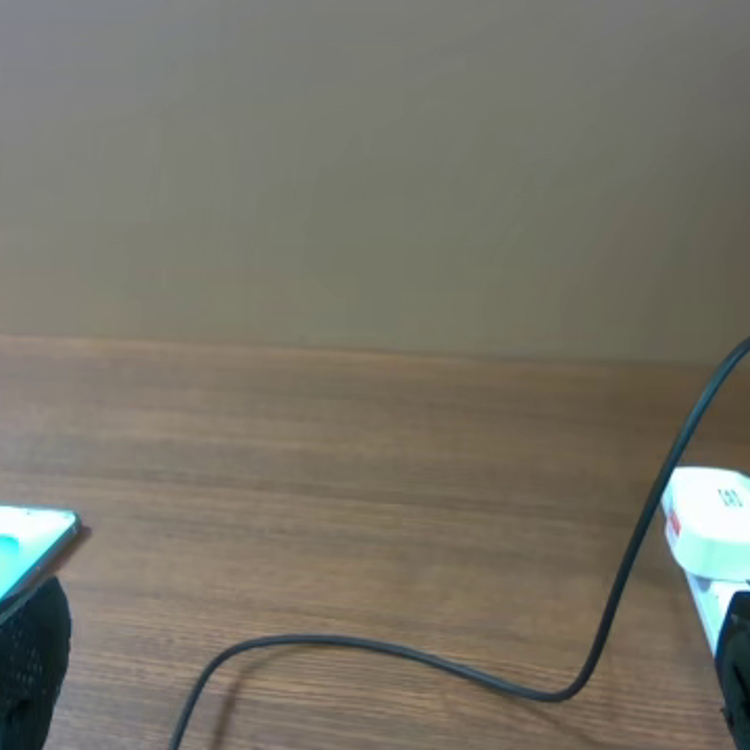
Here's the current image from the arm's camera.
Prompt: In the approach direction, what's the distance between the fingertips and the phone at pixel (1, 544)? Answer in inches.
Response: 9.2 inches

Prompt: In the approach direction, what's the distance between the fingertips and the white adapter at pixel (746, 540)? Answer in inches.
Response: 7.4 inches

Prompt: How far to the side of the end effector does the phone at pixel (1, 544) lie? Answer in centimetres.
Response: left: 22.6 centimetres

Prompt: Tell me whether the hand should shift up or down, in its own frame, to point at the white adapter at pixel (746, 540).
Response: down

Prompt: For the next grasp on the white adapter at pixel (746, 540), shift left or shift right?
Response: right

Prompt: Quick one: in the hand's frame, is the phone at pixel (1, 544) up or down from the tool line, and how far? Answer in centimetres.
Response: down: 17.6 centimetres

